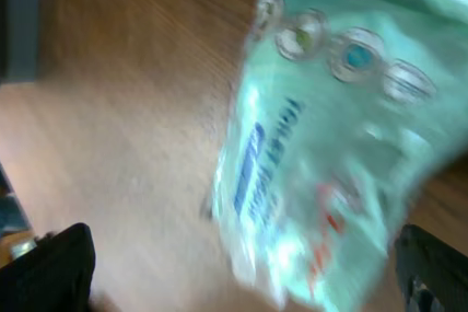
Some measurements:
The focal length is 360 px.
[request] how far left right up down to get on the packet @ column 393, row 64
[reply] Right 3.5 centimetres and up 4.7 centimetres
[request] how far forward must the claw go to be level with the packet @ column 393, row 64
[reply] Roughly 0.8 centimetres
